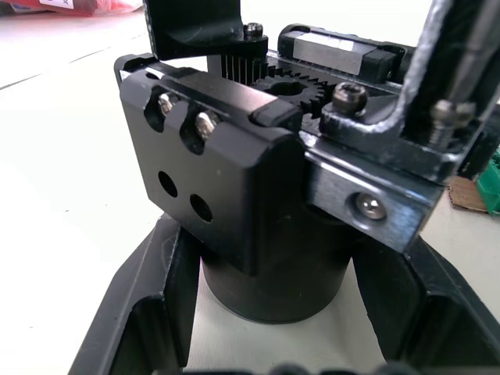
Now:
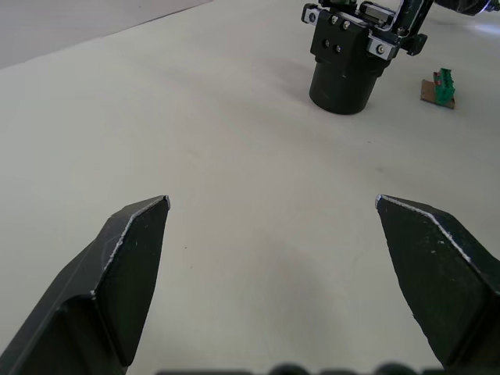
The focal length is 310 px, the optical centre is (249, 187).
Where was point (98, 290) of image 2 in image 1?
on the gripper
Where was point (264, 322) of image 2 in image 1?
out of view
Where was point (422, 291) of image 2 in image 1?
on the gripper
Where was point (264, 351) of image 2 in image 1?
out of view
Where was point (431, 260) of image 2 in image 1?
on the gripper
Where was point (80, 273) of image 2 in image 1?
on the gripper
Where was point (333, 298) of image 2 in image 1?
out of view
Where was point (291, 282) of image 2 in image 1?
out of view
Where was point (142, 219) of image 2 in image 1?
on the gripper
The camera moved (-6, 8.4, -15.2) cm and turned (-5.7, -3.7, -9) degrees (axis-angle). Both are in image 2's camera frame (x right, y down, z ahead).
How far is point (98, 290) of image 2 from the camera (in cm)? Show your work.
In image 1: it moves with the camera, so can't triangulate
Depth ≈ 5.7 cm
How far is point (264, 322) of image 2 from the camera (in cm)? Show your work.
In image 1: out of view, so can't triangulate
Depth ≈ 12.9 cm
